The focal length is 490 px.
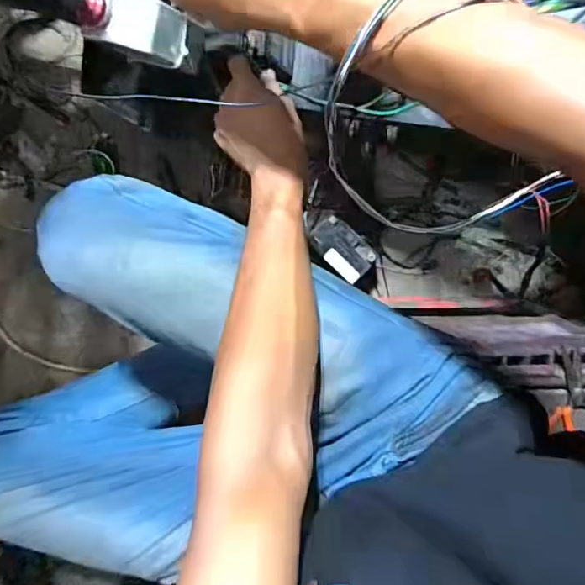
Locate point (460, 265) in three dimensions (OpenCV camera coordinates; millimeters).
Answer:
(324, -53, 922)

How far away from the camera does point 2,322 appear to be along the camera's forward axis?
3.333 feet

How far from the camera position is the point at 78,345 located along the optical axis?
3.451ft

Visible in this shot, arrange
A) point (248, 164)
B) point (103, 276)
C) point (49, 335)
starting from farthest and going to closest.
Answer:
1. point (49, 335)
2. point (248, 164)
3. point (103, 276)

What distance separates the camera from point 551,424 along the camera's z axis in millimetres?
624

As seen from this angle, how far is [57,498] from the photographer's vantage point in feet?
1.93

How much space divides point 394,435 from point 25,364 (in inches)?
32.73

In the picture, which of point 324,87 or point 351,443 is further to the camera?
point 324,87

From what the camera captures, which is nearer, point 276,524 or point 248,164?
point 276,524

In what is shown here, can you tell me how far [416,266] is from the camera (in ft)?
2.97

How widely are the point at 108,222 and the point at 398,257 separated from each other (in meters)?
0.58

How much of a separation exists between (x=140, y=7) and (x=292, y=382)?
0.35m

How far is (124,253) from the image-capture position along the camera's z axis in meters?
0.44

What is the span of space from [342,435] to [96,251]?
28.0 cm

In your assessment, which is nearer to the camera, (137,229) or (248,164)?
(137,229)

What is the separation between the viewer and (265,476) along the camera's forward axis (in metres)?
0.34

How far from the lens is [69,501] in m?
0.59

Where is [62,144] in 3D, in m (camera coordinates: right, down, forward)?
(-0.411, -0.270, 0.921)

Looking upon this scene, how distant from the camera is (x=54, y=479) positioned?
0.60 meters

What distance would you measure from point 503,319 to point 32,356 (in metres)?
0.87

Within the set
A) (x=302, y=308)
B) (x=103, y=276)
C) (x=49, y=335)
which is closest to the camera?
(x=302, y=308)

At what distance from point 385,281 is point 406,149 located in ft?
0.81

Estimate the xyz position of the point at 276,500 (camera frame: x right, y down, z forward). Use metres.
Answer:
(-0.009, 0.131, 0.330)
